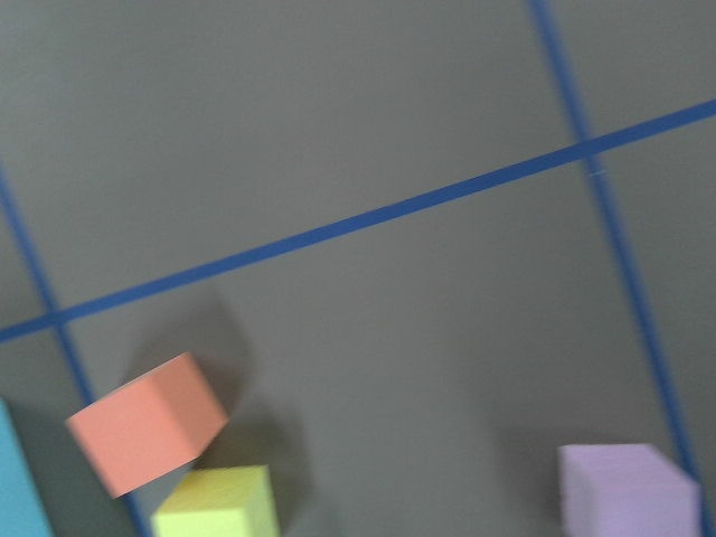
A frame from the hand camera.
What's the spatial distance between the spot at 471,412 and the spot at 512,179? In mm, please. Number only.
165
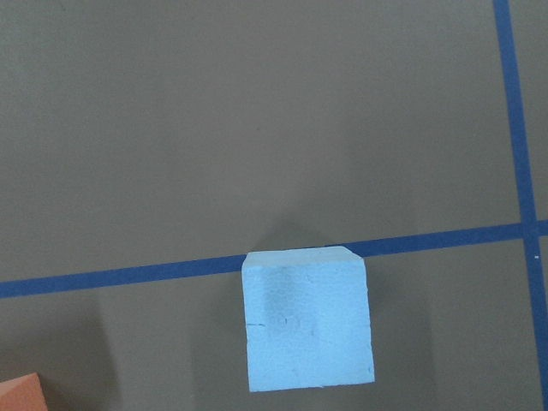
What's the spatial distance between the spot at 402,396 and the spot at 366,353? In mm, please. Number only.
87
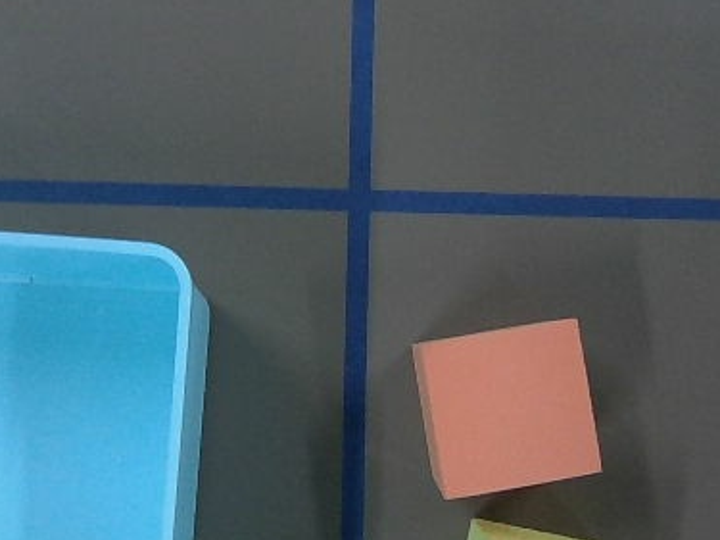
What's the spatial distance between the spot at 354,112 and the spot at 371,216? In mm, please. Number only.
48
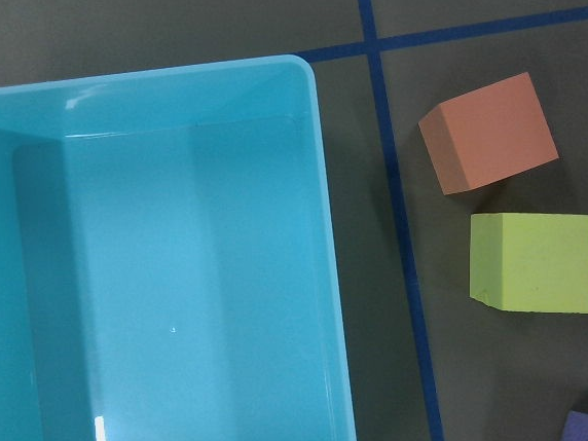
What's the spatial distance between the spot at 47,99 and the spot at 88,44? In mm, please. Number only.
108
